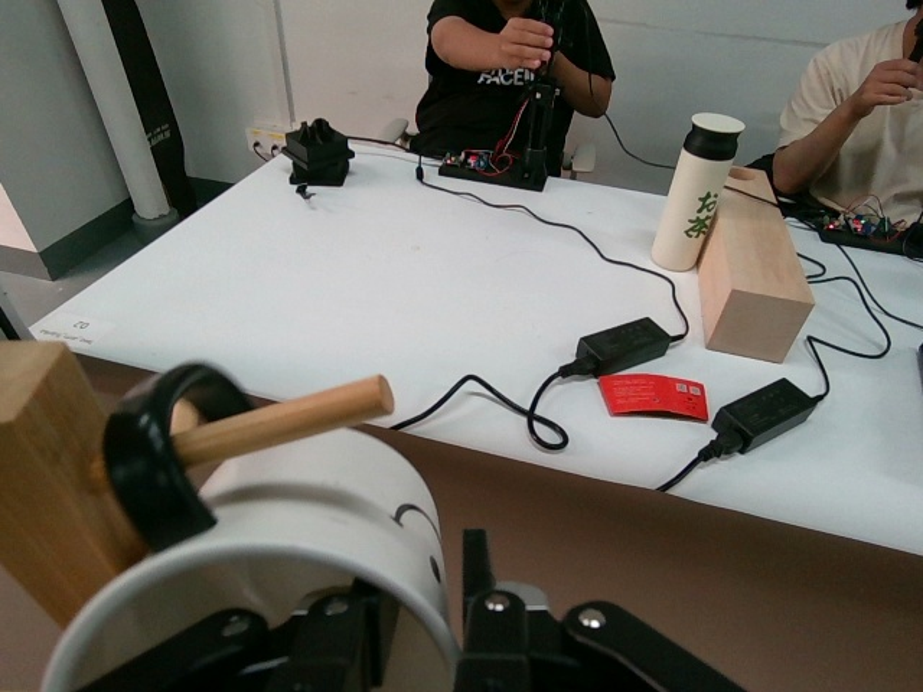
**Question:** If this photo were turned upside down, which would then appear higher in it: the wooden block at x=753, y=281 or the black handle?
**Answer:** the black handle

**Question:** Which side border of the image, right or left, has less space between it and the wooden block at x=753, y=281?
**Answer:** right

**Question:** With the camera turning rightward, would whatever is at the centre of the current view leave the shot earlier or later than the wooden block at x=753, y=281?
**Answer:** earlier

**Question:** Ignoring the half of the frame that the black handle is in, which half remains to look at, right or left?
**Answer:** right

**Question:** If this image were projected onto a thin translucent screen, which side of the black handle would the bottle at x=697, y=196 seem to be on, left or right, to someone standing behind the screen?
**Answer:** left

